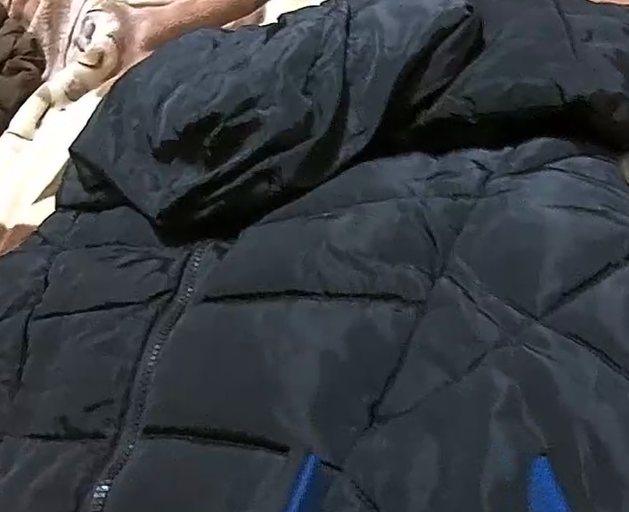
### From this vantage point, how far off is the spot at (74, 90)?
approximately 30.9 inches

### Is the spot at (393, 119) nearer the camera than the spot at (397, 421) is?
no

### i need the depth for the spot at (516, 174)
approximately 11.0 inches

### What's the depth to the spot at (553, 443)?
approximately 6.2 inches

